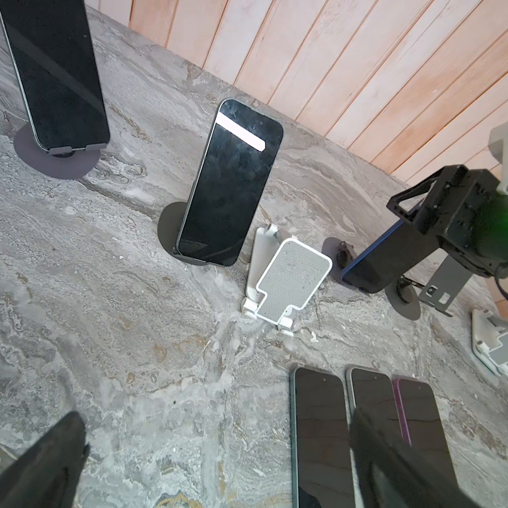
- the blue-edged phone at (374, 263) left-right offset from the jaws (inches; use signs: + is left): -8.6
- end effector advance needed to reach the blue-edged phone at (374, 263) (inches): 11.0
